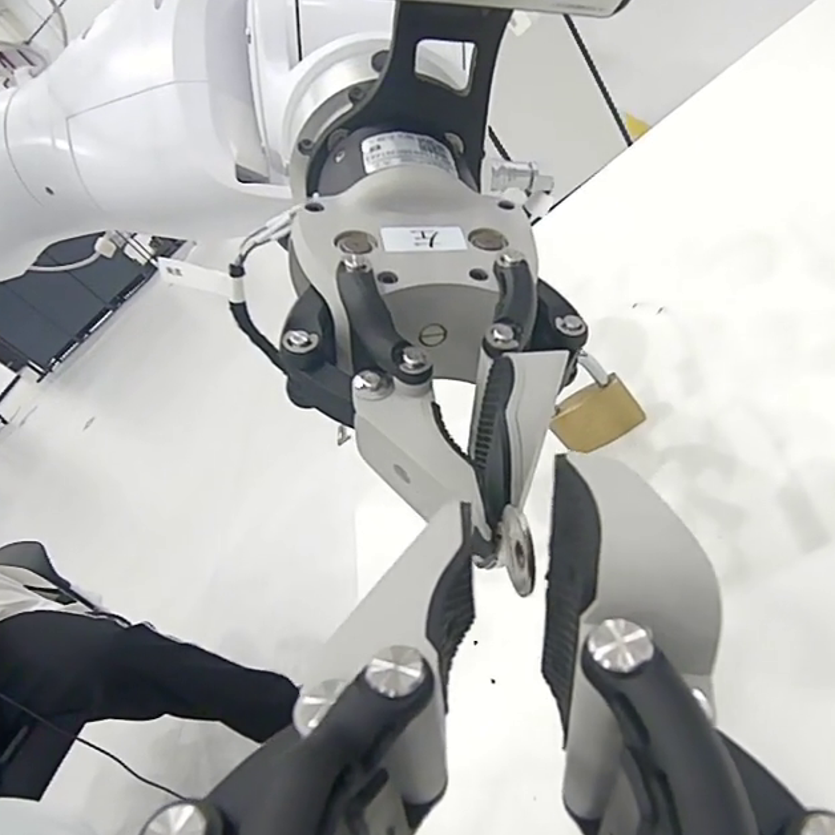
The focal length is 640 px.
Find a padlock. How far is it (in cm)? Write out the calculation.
Position in the image: (591, 419)
Opposite edges: (560, 439), (620, 379)
Size in the image = sqrt((620 - 560)^2 + (439 - 379)^2) = 85 px
Actual size ≈ 4.4 cm
Distance = focal length * actual size / size in the image = 640 * 4.4 / 85 = 33.1 cm
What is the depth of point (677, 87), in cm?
220.2
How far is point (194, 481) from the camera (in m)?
2.950
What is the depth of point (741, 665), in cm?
22.9
